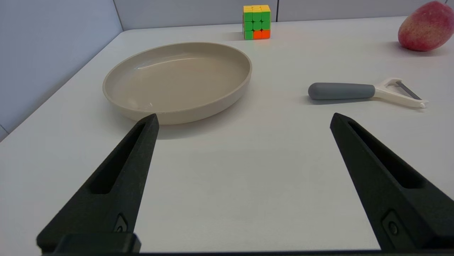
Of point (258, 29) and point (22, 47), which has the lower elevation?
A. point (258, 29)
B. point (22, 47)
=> A
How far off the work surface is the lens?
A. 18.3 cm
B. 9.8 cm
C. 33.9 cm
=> A
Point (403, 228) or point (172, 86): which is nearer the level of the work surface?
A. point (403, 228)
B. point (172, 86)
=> B
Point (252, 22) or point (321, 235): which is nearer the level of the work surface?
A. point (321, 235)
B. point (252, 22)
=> A
